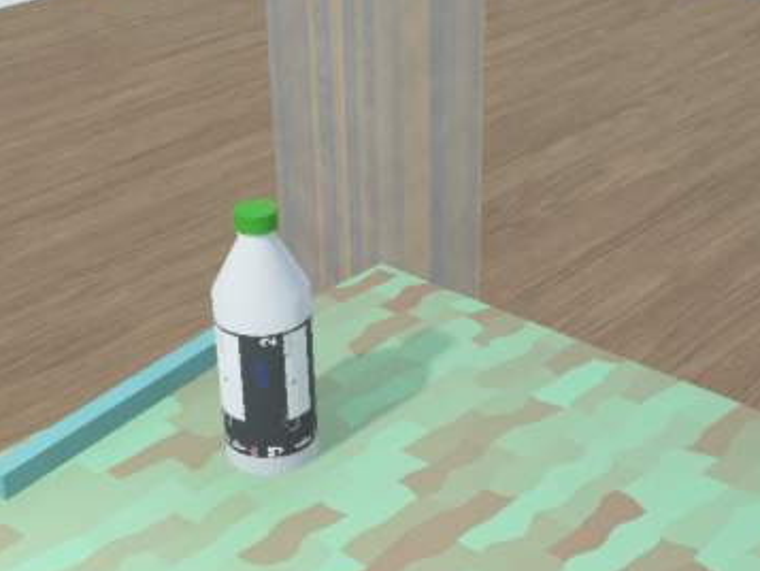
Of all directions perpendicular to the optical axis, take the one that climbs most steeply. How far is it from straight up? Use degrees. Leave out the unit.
27
